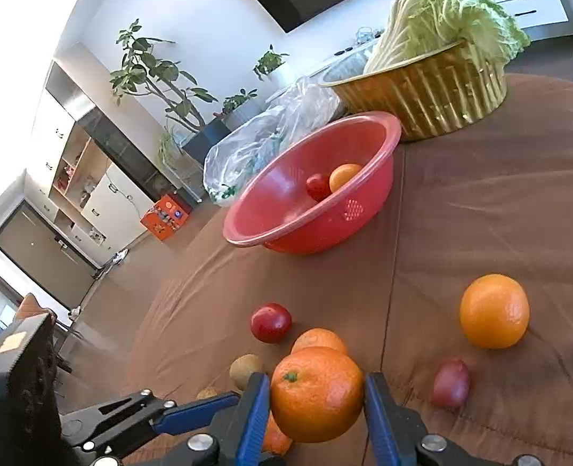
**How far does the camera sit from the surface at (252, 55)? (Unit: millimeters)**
Depth: 2233 millimetres.

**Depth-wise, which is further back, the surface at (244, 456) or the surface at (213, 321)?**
That would be the surface at (213, 321).

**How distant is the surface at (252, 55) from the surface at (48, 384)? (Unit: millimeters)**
They're about 2557 millimetres apart.

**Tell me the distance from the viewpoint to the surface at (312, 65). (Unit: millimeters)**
Maybe 2174 millimetres.

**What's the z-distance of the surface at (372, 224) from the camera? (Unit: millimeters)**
Close to 275 millimetres.

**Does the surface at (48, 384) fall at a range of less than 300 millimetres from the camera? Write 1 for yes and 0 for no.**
1

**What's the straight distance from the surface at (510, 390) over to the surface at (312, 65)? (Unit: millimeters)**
They're about 2444 millimetres apart.

